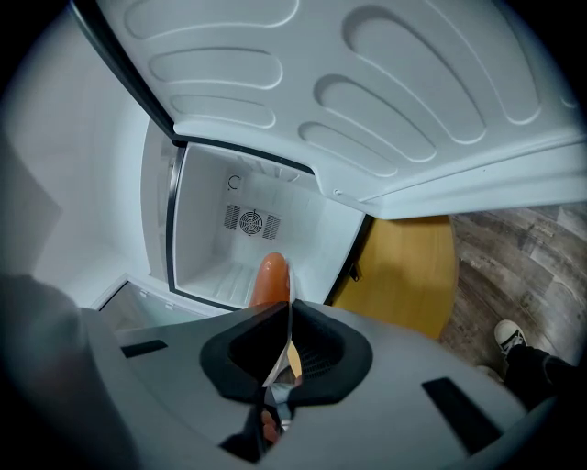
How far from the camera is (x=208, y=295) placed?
0.324m

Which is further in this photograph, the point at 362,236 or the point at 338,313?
the point at 362,236

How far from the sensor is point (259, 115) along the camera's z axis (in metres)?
0.126

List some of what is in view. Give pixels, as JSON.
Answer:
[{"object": "sausage", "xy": [269, 277]}]

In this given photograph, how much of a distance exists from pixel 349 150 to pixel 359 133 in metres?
0.032

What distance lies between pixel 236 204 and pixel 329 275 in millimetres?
374

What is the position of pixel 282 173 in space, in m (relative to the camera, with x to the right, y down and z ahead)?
(-0.023, -0.141, 0.309)

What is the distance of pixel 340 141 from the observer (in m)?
0.141

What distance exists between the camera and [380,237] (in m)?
0.286

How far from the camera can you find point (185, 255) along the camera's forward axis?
30.7cm

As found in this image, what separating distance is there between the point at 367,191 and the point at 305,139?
0.373ft

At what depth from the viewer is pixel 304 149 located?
167 mm

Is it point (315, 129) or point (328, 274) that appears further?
point (328, 274)

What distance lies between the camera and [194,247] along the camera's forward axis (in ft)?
1.132

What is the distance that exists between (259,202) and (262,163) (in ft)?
0.708

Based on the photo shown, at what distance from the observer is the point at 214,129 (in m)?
0.147

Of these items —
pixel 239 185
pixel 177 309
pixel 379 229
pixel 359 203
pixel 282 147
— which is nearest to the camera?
pixel 282 147

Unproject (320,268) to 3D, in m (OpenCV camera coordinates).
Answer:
(0.081, 0.102, 0.394)
